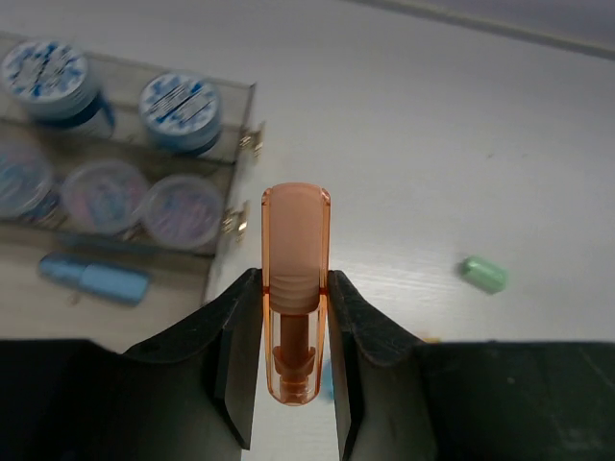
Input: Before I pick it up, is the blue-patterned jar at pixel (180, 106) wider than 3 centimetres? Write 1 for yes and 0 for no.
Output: 1
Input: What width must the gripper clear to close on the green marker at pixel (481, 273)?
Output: 2.7 centimetres.
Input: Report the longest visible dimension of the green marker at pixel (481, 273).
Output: 4.6 centimetres.
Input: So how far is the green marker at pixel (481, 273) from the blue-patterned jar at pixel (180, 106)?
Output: 30.9 centimetres.
